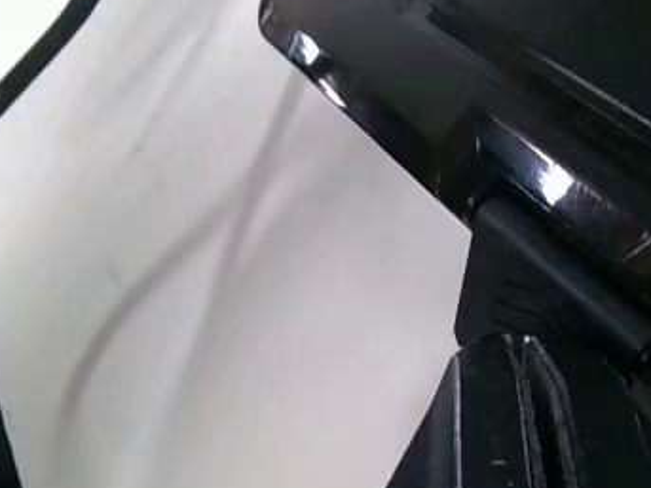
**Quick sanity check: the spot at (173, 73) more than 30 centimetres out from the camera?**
nope

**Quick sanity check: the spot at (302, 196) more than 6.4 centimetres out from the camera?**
yep

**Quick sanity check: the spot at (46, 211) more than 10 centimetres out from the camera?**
yep

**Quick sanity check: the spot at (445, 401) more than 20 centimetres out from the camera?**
nope

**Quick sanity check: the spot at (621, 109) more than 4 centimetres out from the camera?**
yep

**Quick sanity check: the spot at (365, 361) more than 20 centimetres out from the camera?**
nope

